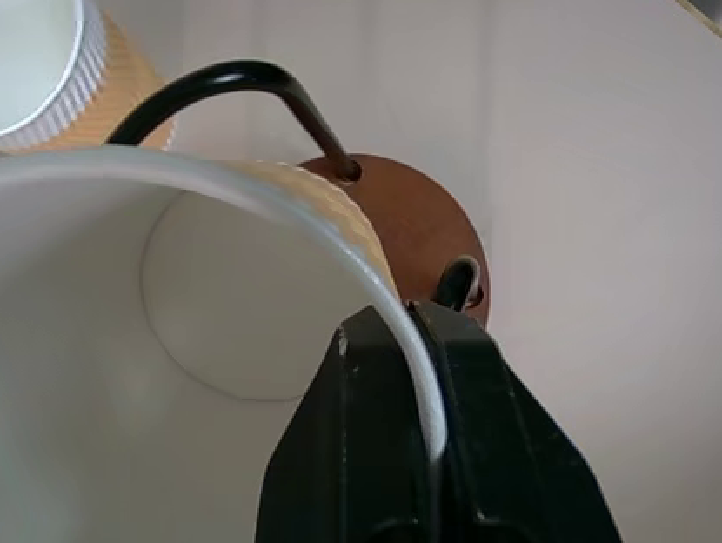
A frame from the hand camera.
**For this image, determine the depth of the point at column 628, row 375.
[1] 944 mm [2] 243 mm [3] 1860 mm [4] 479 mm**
2

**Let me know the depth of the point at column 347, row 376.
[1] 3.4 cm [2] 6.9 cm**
2

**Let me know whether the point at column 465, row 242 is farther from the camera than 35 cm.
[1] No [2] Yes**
1

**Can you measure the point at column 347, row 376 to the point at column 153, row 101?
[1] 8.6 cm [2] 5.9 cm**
1

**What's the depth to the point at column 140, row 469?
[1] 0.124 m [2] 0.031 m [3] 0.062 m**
1

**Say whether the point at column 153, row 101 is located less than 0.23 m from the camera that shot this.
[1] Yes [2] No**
1

